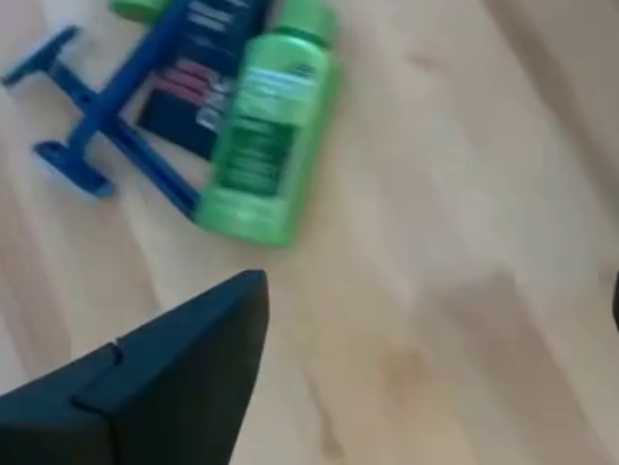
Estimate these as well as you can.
Question: how much behind the point at (496, 224) is the point at (40, 103)
Use inches.
Answer: 3.1

Question: how much behind the point at (156, 392) is the dark tube at (205, 23)
Use inches.
Answer: 6.7

Question: Q: distance between the point at (255, 158) and the dark tube at (205, 23) in inches?
Answer: 2.6

Question: How far back from the lens is the point at (255, 158) in inches?
Answer: 8.8

Question: distance camera the point at (295, 108)
Use inches.
Answer: 8.7

Question: Tell me how far into the scene the point at (335, 235) sits, measured from the camera. Use inches.
Answer: 9.2

